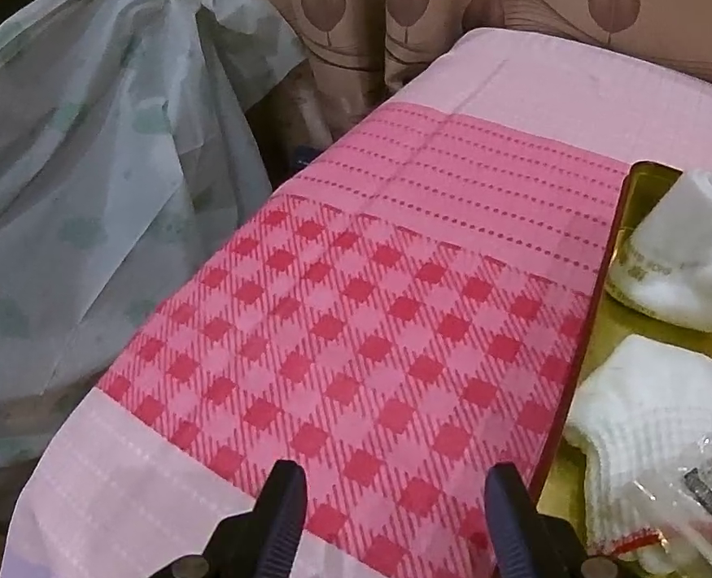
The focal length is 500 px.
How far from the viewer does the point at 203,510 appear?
0.591 feet

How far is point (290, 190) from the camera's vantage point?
30.8 centimetres

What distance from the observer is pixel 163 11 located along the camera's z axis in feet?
1.790

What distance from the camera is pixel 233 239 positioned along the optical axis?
285mm

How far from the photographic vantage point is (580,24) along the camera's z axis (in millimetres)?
421

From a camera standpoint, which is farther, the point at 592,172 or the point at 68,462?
the point at 592,172

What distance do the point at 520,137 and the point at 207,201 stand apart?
19.82 inches

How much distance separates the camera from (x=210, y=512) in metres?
0.180

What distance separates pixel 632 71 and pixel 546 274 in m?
0.294

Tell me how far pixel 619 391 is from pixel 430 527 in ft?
0.277

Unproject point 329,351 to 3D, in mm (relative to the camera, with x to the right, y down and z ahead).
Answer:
(-12, 28, 223)

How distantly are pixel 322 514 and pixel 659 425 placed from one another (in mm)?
127

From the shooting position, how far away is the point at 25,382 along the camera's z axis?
1.745ft

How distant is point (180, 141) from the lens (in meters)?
0.608

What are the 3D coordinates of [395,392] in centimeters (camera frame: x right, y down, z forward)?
(1.6, 4.3, 20.5)

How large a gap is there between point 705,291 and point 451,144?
19.5cm

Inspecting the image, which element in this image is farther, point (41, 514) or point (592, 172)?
point (592, 172)

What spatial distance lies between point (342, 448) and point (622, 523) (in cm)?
11.0

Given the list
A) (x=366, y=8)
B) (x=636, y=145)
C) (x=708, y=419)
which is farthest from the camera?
(x=366, y=8)

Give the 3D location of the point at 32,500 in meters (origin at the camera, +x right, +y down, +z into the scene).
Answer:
(-0.163, 0.098, 0.192)

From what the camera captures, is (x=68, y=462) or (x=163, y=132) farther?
(x=163, y=132)

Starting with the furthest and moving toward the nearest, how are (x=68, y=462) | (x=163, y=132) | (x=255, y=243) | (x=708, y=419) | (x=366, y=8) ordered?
1. (x=163, y=132)
2. (x=366, y=8)
3. (x=255, y=243)
4. (x=68, y=462)
5. (x=708, y=419)

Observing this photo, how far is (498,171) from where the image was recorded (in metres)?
0.298
